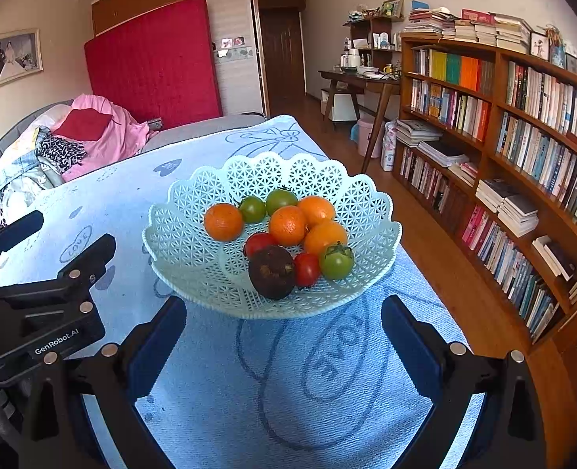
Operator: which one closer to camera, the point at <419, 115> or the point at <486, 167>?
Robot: point at <486, 167>
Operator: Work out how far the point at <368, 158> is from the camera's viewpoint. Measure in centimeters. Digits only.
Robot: 170.2
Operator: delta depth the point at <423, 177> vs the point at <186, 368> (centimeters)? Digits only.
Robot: 132.8
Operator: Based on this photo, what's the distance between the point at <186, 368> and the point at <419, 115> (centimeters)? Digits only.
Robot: 170.1
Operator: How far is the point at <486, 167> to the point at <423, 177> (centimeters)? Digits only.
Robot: 61.7
